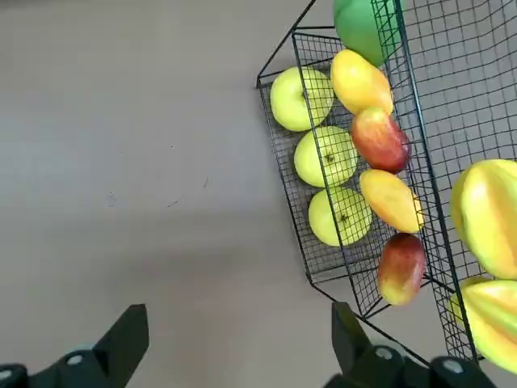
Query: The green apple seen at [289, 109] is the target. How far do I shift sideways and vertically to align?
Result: right: 0.058m, up: 0.156m
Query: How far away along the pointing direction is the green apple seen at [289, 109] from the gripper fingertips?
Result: 0.398m
